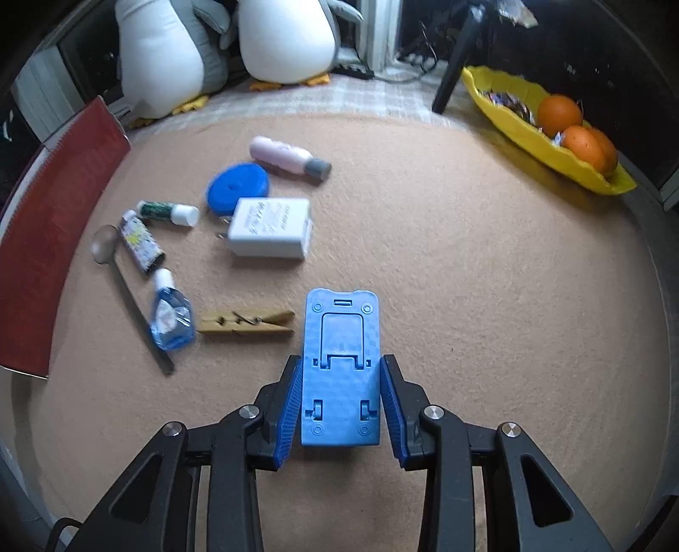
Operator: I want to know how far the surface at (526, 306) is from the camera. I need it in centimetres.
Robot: 15.5 centimeters
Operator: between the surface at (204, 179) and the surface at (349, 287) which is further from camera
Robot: The surface at (204, 179)
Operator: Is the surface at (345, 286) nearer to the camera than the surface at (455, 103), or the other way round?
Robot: The surface at (345, 286)
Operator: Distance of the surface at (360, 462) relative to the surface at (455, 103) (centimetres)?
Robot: 38.6 centimeters
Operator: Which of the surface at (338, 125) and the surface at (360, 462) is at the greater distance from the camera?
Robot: The surface at (338, 125)
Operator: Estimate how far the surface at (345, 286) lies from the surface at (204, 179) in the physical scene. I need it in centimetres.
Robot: 16.3 centimeters
